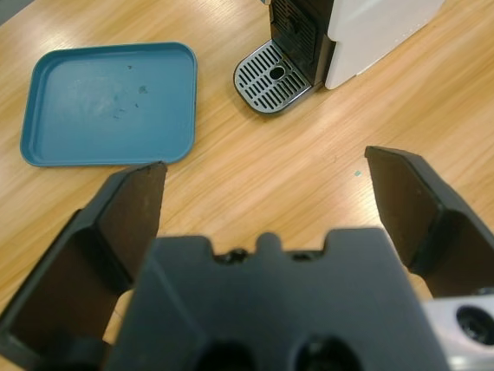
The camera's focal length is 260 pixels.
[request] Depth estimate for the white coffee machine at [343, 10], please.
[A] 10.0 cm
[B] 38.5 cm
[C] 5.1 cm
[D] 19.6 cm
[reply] D
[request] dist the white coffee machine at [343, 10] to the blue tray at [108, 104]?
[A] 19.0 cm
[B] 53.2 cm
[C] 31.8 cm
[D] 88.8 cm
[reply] C
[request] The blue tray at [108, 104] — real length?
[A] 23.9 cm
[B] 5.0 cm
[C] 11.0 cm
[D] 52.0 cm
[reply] A
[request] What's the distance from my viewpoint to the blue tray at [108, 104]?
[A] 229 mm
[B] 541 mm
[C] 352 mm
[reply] C
